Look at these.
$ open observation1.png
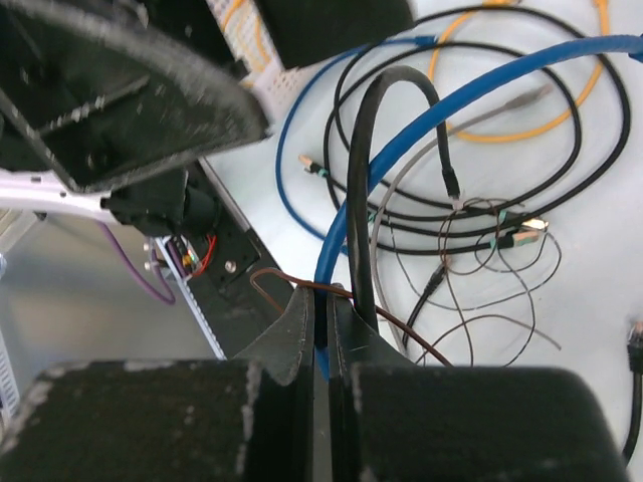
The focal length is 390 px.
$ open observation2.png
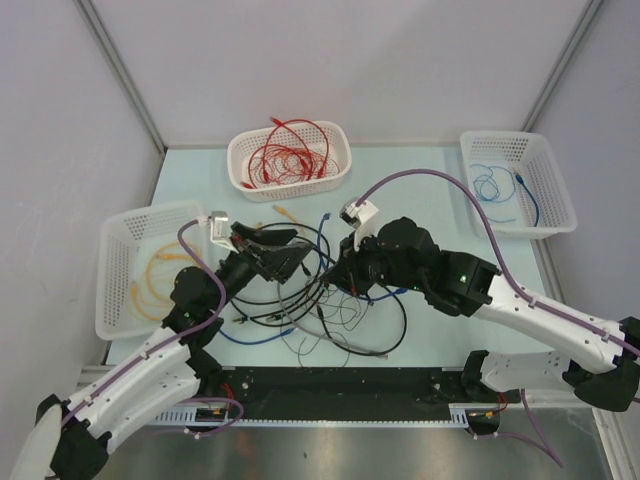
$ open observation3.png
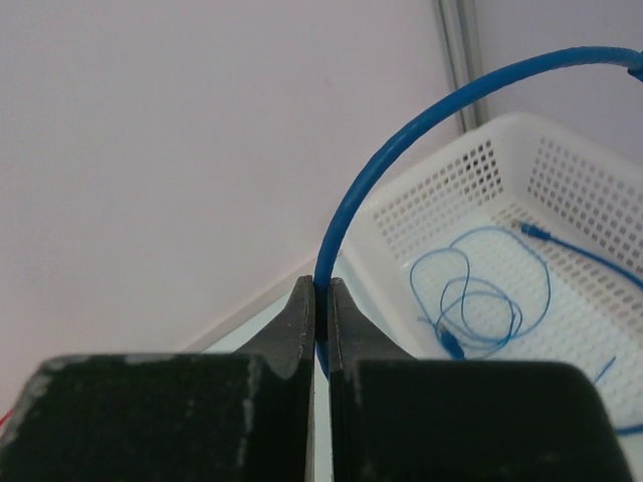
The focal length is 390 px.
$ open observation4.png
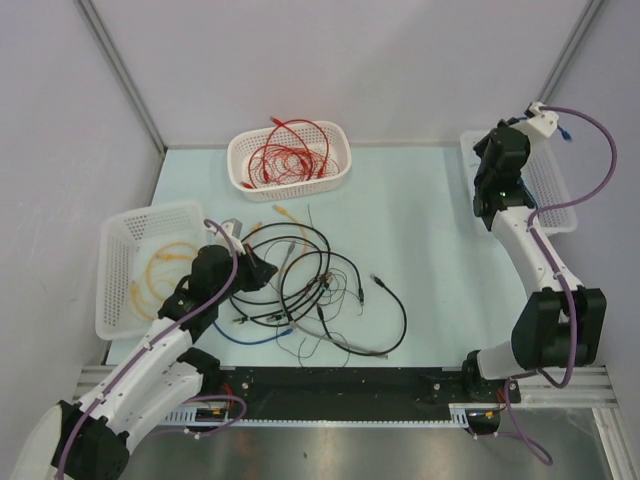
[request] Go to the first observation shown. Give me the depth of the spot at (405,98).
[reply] 45.5 centimeters
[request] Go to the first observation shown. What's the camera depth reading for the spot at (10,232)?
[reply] 67.8 centimeters
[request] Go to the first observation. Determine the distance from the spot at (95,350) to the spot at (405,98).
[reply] 54.4 centimeters
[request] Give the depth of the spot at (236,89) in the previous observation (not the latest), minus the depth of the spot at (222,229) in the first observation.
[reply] -11.5 centimeters
